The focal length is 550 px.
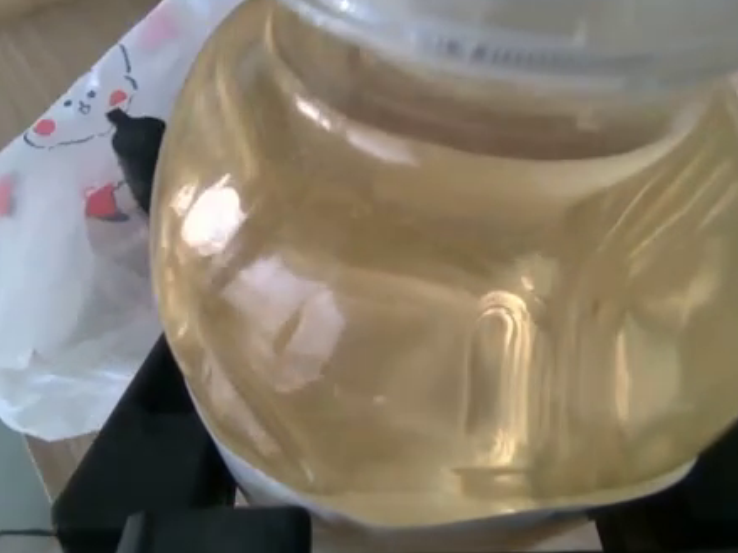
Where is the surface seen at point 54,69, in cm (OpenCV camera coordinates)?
(-31.9, -21.0, 53.9)

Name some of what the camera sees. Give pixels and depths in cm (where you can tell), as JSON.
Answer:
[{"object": "bag", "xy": [46, 306], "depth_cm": 32.6}, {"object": "bottle", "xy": [481, 293]}]

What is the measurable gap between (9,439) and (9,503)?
12.6 cm

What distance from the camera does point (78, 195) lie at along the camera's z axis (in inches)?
13.29

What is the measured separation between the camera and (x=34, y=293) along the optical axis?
315mm

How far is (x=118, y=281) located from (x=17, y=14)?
42.3 centimetres

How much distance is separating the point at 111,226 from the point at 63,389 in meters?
0.159

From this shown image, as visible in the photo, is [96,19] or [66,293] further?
[96,19]

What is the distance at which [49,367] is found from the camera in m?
0.271

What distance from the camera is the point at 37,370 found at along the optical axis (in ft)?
0.878

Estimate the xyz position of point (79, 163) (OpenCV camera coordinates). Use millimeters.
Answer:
(-174, -68, 322)

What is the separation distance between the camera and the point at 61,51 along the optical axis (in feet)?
1.838

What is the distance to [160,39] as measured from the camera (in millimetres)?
322

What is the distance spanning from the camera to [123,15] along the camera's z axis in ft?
1.982

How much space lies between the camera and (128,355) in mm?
319
